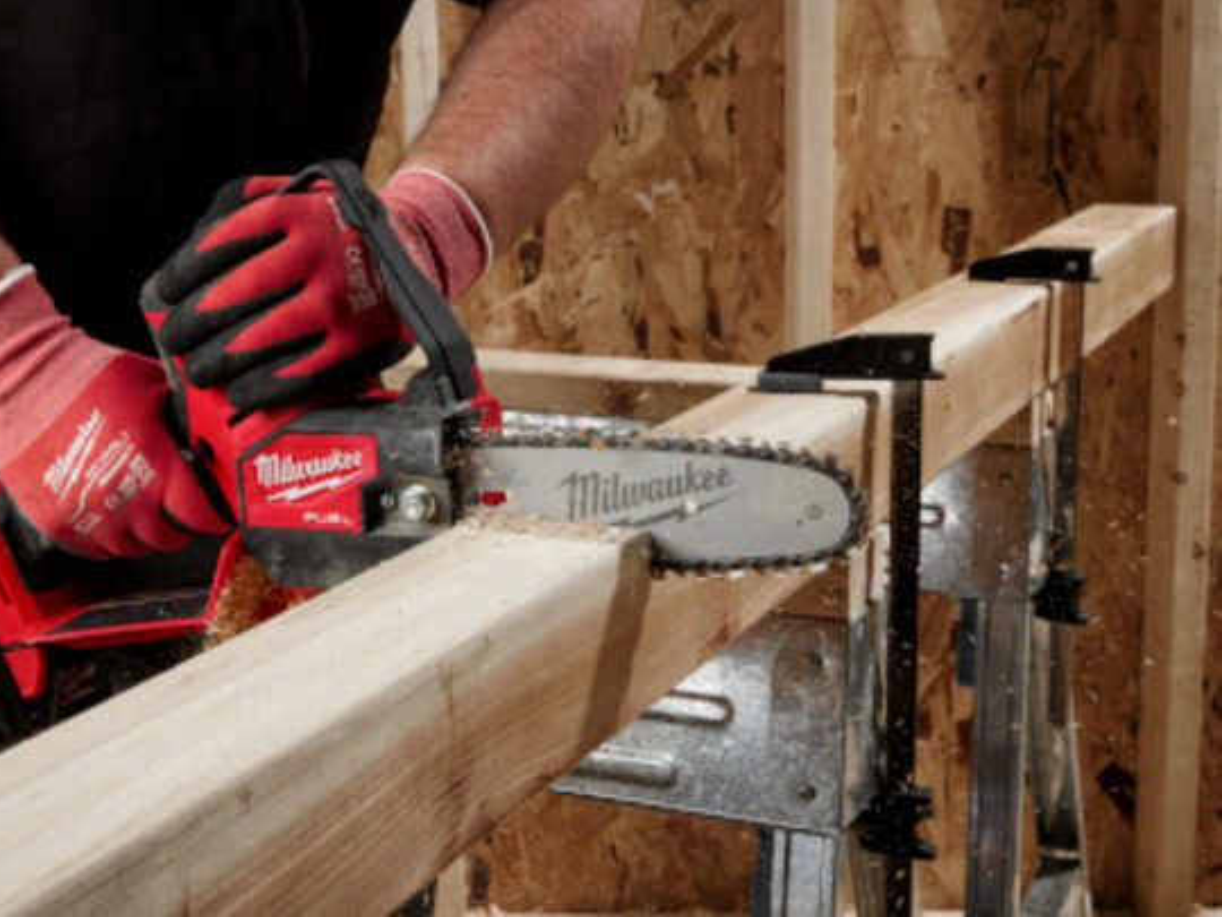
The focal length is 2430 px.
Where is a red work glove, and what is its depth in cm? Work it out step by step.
Pixel: (306, 286)
Opposite edges: (161, 343), (480, 218)
Size in pixels = √((480 − 161)² + (343 − 218)²) = 343 px
Real size ≈ 15.0 cm
Distance from the camera = focal length × real size / size in pixels = 2430 × 15.0 / 343 = 106.3 cm
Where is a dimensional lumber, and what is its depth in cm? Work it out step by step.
Pixel: (990, 338)
Opposite edges: (668, 429), (1171, 247)
Size in pixels = √((1171 − 668)² + (429 − 247)²) = 535 px
Real size ≈ 31.4 cm
Distance from the camera = focal length × real size / size in pixels = 2430 × 31.4 / 535 = 142.6 cm
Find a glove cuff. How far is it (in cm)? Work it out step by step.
Pixel: (14, 361)
Opposite edges: (3, 463), (21, 268)
Size in pixels = √((21 − 3)² + (463 − 268)²) = 196 px
Real size ≈ 9.4 cm
Distance from the camera = focal length × real size / size in pixels = 2430 × 9.4 / 196 = 116.5 cm
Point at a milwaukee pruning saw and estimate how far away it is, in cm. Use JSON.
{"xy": [333, 510], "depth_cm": 103.0}
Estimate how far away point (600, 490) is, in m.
0.986
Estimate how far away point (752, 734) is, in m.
1.240
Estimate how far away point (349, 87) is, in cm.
141.2
